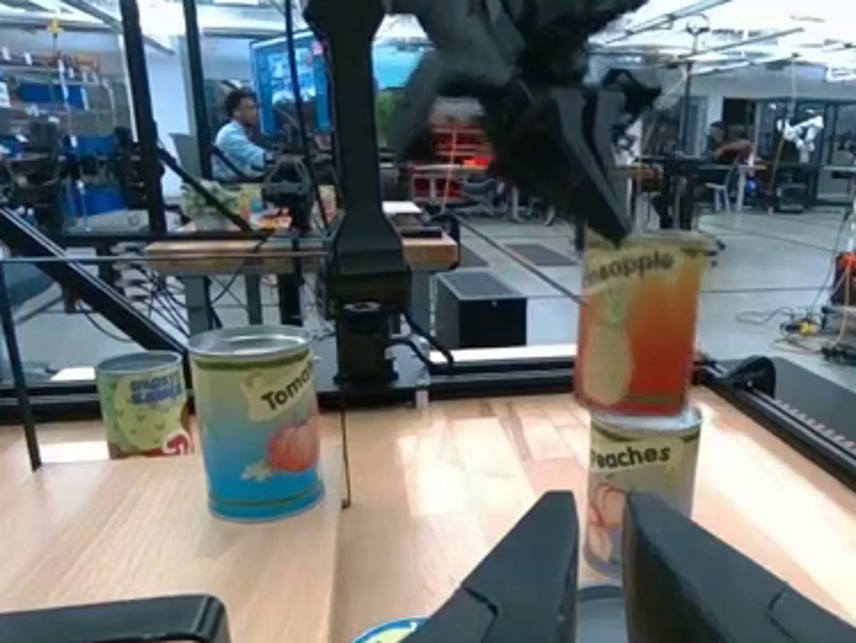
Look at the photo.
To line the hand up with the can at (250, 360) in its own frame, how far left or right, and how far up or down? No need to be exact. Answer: left: 16 cm and down: 6 cm
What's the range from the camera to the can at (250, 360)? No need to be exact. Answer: approximately 40 cm
